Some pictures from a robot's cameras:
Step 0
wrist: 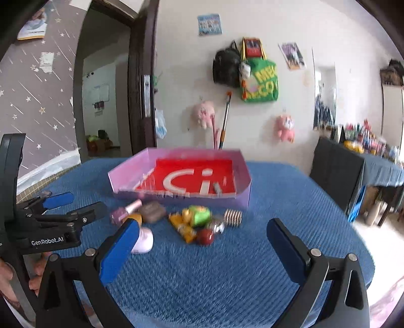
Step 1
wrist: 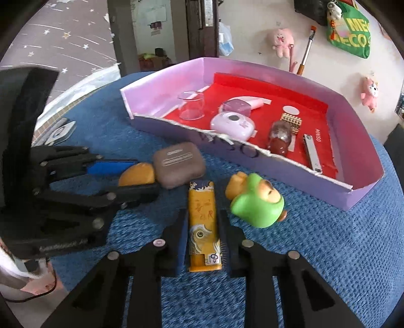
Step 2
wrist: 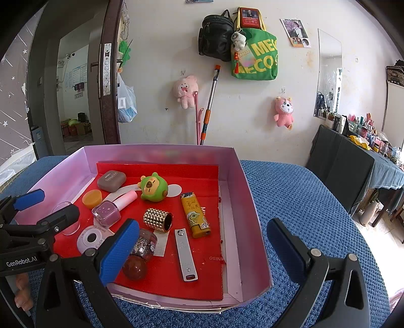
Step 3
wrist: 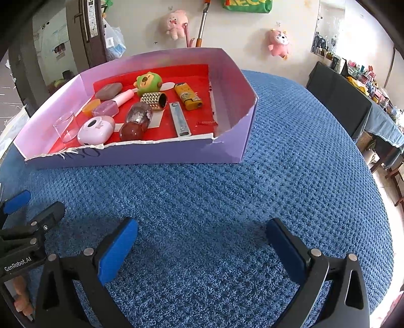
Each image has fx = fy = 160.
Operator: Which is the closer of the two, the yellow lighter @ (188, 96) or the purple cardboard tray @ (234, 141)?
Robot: I'd say the purple cardboard tray.
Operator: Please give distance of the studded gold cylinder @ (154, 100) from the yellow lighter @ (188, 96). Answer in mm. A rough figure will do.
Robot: Close to 45 mm.
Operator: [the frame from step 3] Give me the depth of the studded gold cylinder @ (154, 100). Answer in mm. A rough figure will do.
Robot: Maybe 172 mm.
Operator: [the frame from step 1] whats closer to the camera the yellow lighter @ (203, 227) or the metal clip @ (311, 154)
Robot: The nearer one is the yellow lighter.
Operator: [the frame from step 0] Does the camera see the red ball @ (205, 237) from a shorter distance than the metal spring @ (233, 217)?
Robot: yes
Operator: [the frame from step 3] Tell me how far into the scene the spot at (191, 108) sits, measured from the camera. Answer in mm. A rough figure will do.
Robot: 182 mm from the camera.
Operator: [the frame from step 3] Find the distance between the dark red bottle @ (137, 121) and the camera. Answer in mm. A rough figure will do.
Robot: About 147 mm.
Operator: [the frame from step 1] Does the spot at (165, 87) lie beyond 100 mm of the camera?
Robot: yes
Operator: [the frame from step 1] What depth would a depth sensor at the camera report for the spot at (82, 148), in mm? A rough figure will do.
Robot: Around 128 mm.
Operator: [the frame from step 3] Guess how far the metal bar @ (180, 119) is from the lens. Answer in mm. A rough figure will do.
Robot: Somewhere near 161 mm.
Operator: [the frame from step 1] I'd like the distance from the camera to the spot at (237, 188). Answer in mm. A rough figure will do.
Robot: About 106 mm from the camera.
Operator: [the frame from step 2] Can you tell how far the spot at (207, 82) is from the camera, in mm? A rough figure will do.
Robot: About 949 mm from the camera.
